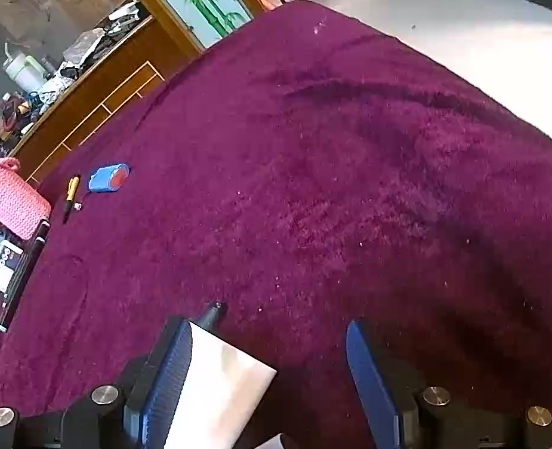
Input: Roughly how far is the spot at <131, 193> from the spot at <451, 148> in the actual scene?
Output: approx. 306 mm
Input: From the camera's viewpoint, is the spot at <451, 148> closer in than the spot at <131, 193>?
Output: yes
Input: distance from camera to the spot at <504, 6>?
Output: approx. 1449 mm
